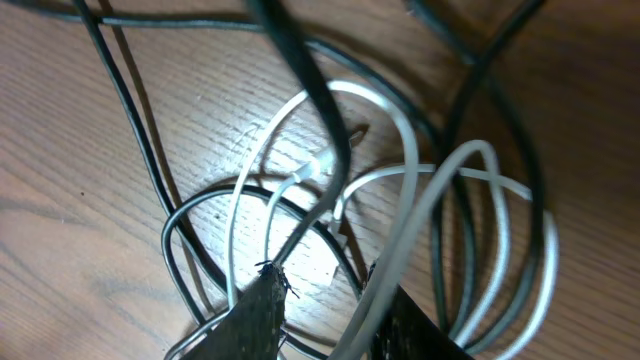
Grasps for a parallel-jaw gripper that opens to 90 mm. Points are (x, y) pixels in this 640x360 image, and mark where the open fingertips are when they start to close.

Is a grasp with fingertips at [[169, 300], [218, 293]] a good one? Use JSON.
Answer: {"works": true}

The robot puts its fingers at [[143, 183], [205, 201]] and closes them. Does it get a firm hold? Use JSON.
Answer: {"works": false, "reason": "slips"}

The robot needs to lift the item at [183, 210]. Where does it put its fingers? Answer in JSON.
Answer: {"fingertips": [[145, 251], [213, 270]]}

